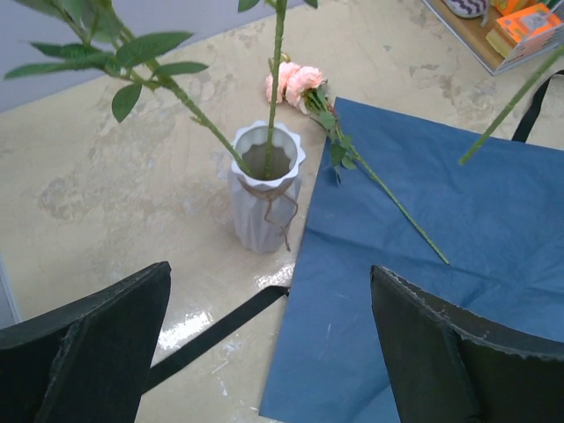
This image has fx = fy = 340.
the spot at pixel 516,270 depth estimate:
21 in
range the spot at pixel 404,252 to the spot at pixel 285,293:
8 in
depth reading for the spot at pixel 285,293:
20 in
